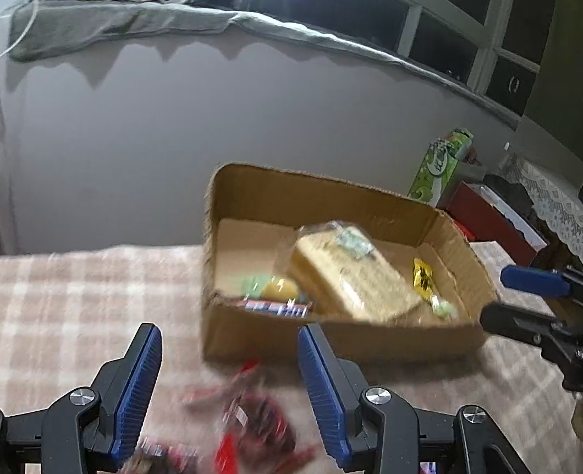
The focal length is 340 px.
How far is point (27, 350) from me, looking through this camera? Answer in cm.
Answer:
16.6 cm
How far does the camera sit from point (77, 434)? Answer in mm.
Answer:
54 mm
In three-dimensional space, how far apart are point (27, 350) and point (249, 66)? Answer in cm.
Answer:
60.4 cm
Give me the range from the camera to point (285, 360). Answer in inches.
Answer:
8.8 in
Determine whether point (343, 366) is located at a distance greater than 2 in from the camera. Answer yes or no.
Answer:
yes
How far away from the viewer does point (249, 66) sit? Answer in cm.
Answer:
59.8 cm
